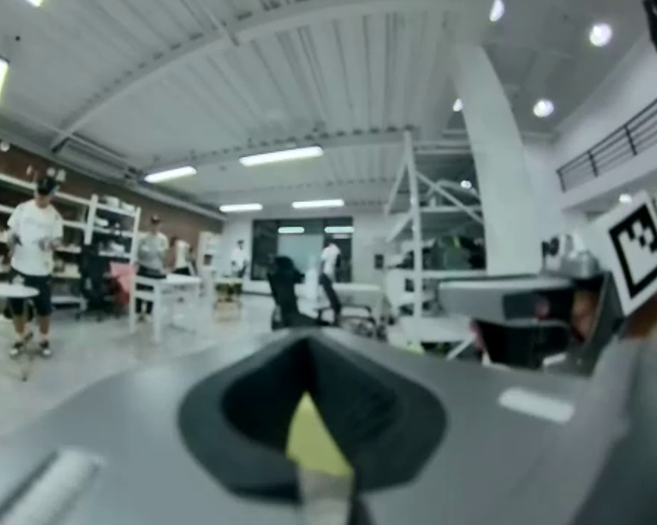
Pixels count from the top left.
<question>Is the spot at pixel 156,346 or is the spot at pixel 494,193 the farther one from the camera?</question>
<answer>the spot at pixel 156,346</answer>
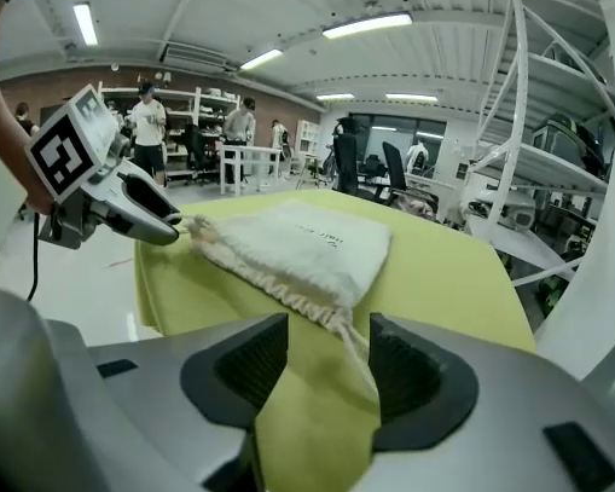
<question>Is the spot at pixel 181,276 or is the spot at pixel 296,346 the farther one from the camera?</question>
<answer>the spot at pixel 181,276</answer>
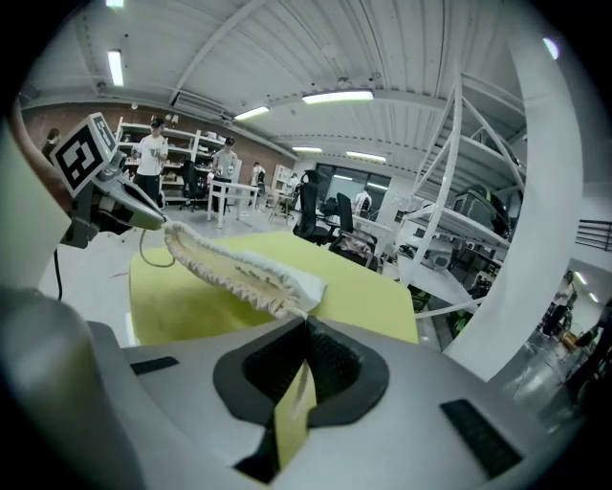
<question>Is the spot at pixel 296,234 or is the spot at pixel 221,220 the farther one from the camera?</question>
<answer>the spot at pixel 221,220</answer>
